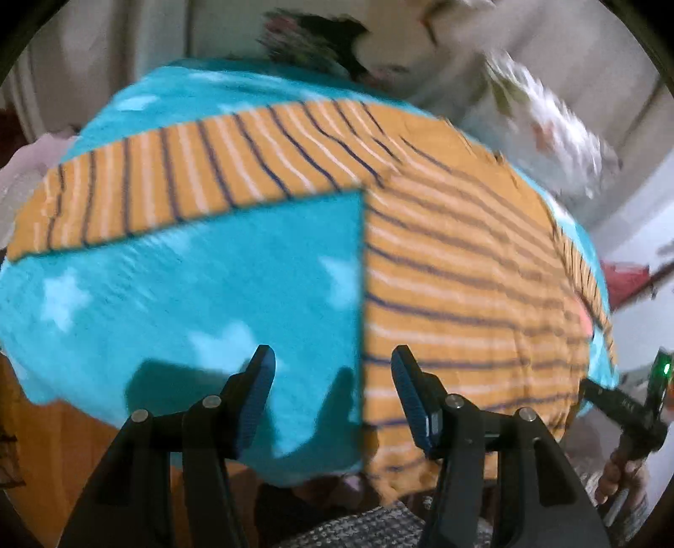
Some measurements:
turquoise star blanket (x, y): (190, 294)
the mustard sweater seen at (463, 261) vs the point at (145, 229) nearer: The point at (145, 229)
